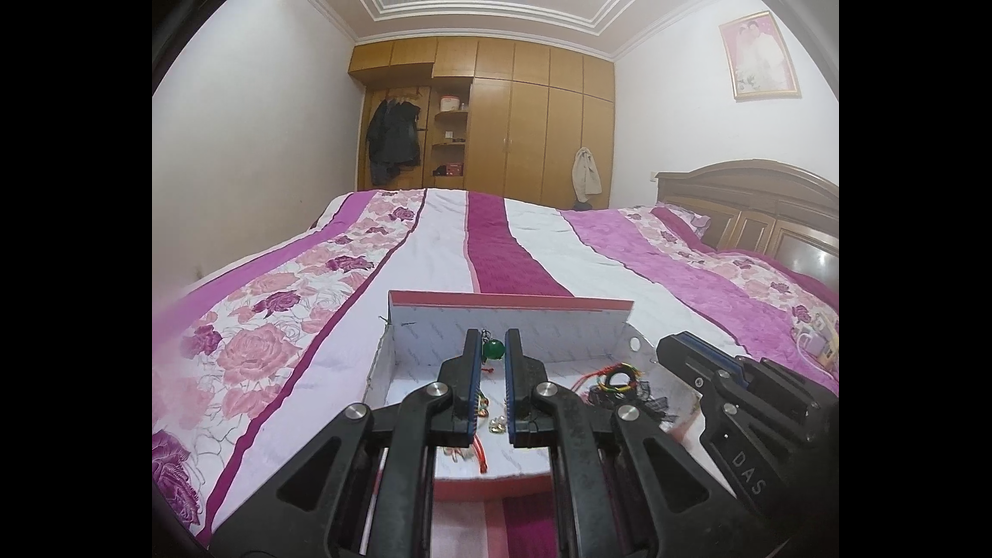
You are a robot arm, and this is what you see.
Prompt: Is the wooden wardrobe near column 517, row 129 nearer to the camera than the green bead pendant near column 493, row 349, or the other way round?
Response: green bead pendant

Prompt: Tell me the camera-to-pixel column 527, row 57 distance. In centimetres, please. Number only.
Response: 209

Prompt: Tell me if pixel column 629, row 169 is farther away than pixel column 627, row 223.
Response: yes

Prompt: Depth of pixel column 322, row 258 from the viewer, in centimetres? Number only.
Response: 54

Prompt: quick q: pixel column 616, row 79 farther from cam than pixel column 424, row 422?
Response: yes

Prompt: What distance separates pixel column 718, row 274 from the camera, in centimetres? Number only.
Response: 68

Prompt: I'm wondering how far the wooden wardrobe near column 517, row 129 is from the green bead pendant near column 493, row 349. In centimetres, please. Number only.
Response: 270

